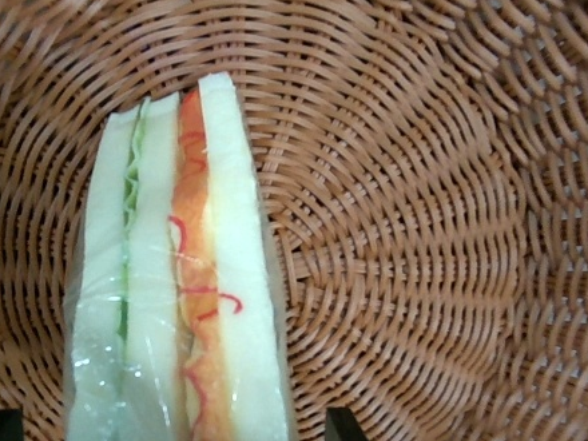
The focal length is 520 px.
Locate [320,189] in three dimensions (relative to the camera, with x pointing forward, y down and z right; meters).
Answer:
(0.200, -0.012, 0.009)

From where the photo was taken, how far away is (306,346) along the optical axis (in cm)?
20.5

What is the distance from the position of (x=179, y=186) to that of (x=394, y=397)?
126 millimetres

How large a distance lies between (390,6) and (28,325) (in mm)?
183

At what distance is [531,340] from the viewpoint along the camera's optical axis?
0.689ft

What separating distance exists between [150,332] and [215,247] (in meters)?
0.027

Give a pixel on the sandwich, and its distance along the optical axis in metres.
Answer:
(175,318), 0.121 metres

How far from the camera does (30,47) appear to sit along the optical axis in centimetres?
17.9

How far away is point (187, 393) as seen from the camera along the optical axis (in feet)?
0.359

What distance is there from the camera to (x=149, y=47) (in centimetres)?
19.1

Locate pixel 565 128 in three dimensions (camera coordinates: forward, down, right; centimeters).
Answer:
(18.8, -3.1, 9.2)

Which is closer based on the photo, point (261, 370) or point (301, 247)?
point (261, 370)

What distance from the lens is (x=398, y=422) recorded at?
0.694 ft

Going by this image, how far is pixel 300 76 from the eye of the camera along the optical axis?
19.5 centimetres

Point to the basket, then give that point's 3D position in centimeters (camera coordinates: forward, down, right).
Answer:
(455,198), at (20.3, -0.8, 6.0)

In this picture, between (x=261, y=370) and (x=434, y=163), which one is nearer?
(x=261, y=370)

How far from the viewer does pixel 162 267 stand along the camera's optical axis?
5.13 inches

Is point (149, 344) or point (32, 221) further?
point (32, 221)

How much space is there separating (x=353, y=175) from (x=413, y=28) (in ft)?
0.188
